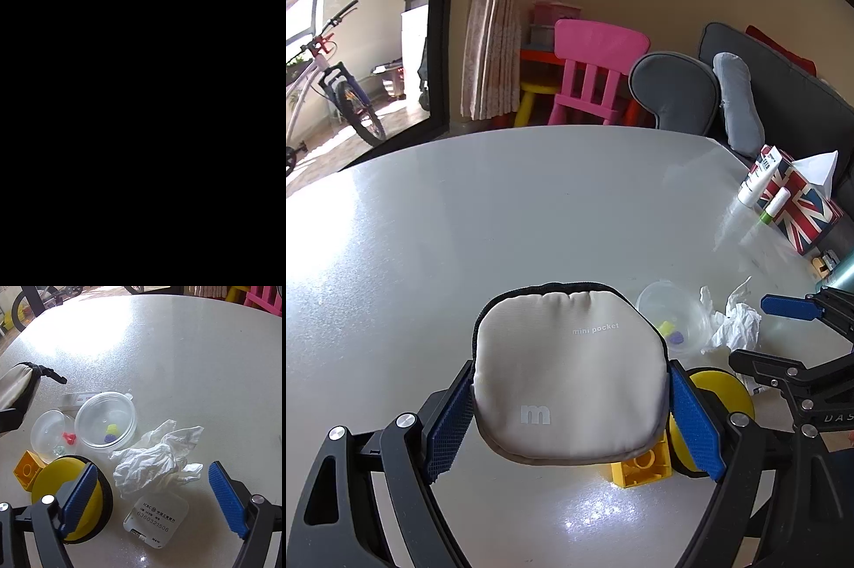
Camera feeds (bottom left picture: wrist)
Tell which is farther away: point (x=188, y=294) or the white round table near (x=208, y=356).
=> point (x=188, y=294)
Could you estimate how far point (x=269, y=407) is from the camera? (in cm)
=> 15.5
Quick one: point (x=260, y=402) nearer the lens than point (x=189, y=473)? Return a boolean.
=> False
